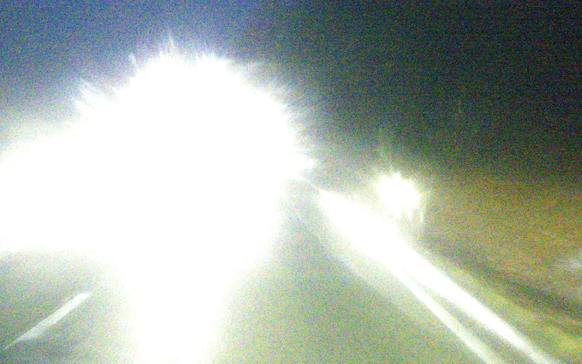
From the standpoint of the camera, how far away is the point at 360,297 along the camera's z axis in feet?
44.2

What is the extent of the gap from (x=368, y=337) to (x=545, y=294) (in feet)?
11.5

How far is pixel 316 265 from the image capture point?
17.0 metres

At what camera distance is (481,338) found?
1050 centimetres

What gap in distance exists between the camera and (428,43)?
169 feet

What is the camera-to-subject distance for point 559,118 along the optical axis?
2924 cm

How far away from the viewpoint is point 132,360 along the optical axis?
9276mm

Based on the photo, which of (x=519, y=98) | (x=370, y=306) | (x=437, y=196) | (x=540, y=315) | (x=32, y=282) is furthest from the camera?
(x=519, y=98)

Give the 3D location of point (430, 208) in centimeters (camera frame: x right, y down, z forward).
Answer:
(295, 57, 2755)

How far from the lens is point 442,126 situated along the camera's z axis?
4965 centimetres

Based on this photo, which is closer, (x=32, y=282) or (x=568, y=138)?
(x=32, y=282)

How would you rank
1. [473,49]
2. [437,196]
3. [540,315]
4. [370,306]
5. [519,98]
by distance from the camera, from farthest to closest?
[473,49] > [519,98] > [437,196] > [370,306] > [540,315]

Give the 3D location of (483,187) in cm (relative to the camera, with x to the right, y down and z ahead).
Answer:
(384, 11, 2591)

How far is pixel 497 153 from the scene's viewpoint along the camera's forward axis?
29.8 metres

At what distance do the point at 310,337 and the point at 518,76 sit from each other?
1014 inches

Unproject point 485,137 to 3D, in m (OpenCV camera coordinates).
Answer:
(5.33, -1.21, 35.63)

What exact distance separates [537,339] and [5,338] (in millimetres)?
4172

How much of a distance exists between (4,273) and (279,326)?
18.8 feet

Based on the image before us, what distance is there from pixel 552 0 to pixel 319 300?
53.5 feet

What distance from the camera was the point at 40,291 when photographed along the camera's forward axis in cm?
1371

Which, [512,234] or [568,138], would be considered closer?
[512,234]

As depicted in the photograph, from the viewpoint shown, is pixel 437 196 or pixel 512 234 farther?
pixel 437 196

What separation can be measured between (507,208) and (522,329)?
36.3ft
